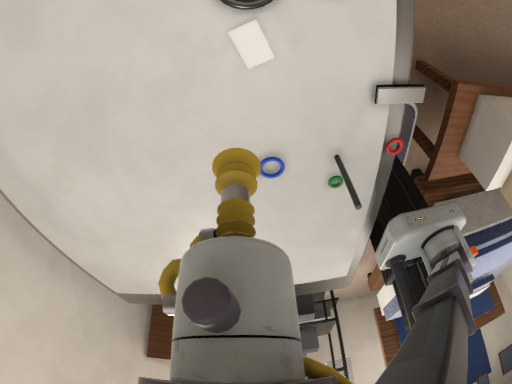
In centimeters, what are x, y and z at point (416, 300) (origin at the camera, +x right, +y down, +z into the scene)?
(57.0, 38.5, 67.8)

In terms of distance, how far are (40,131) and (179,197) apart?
0.486m

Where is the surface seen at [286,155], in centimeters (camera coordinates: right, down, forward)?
(7.9, -9.4, 62.2)

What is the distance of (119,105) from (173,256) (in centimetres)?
68.1

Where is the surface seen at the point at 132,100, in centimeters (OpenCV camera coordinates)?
(-28.1, -20.8, 48.1)

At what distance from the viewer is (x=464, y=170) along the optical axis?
1.098 m

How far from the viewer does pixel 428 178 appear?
44.85 inches

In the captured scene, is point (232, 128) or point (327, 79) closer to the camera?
point (327, 79)

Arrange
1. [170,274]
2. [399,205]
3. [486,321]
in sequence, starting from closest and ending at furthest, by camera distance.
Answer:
[170,274]
[399,205]
[486,321]

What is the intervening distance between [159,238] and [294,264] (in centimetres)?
59.4

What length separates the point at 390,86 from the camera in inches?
18.39

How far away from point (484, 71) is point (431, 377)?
79.80 inches

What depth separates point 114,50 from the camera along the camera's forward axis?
0.390 meters

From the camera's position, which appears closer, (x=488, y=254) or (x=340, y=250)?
(x=340, y=250)

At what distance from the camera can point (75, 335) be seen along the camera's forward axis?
1.021 metres

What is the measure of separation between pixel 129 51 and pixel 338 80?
0.450 metres

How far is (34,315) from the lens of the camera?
783 mm

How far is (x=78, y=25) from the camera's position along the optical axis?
0.330 m

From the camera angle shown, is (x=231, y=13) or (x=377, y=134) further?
(x=377, y=134)

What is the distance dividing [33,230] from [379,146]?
5.316 feet

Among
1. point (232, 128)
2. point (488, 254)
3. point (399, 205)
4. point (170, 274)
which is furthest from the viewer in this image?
point (488, 254)

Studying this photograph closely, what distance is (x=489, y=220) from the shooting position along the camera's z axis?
1.249 metres

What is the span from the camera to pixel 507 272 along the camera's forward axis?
296.0 centimetres
